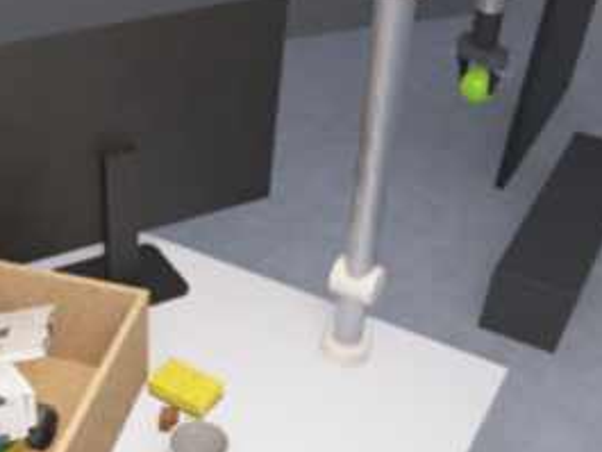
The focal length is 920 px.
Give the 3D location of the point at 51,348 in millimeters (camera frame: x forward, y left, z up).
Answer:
(1423, 397, -193)

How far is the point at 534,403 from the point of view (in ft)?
7.824

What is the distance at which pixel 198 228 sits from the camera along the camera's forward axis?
2879mm

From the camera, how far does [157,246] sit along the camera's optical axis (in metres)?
1.716

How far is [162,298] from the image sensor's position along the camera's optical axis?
1.574 meters

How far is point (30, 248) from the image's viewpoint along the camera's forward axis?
4.780ft

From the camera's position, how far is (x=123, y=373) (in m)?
1.274

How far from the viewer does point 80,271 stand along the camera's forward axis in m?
1.614

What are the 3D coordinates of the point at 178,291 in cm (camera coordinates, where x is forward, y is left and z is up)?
(159.4, 21.4, -11.4)

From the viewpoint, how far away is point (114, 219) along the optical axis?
1491 millimetres

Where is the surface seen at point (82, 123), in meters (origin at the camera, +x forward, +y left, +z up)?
(1.396, 0.333, 0.157)

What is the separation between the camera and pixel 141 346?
135.0 centimetres
